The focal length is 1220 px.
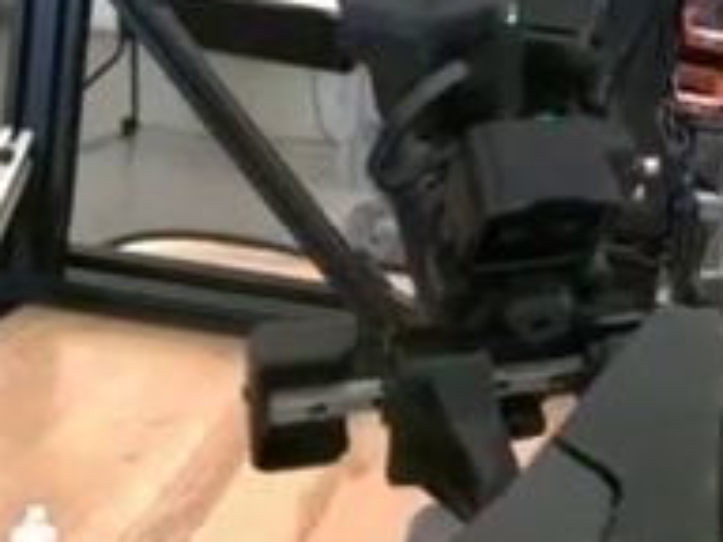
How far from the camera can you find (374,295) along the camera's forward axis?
76.4 centimetres

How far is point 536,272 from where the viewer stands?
41.0 centimetres

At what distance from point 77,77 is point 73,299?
136 mm

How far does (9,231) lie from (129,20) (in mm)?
146

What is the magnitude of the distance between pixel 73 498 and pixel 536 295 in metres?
0.261

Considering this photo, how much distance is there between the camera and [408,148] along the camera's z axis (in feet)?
1.410

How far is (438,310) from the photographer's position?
40.9cm

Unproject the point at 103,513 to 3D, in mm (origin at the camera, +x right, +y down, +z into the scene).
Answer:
(-105, 101, 565)

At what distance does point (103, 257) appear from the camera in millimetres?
837

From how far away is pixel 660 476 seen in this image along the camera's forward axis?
0.070 metres

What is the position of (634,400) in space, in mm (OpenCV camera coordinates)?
(18, 9, 80)

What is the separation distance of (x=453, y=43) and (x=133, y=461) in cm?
29.7

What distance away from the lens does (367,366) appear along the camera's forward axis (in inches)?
15.81

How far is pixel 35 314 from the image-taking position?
0.785 metres

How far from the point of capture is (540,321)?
0.403m

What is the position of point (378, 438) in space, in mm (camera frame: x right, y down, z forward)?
(12, 86, 659)
